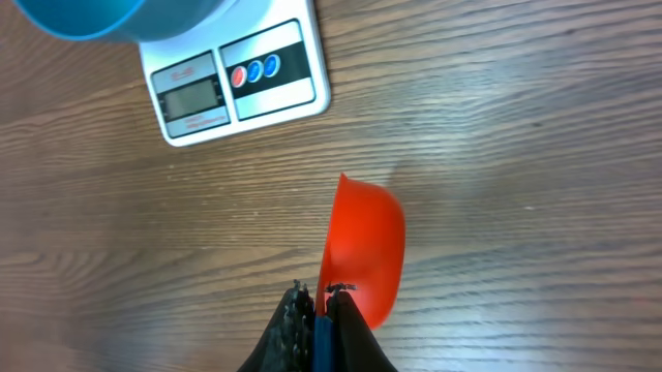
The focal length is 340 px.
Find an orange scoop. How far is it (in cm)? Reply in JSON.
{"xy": [364, 249], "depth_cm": 12.4}
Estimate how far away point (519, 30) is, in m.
0.192
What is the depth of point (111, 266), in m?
0.361
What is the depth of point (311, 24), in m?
0.220
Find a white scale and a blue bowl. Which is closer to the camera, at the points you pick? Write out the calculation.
White scale: pixel (235, 73), depth: about 24.7 cm
Blue bowl: pixel (134, 21), depth: about 17.0 cm
Comparison: 17.0 < 24.7
Answer: blue bowl
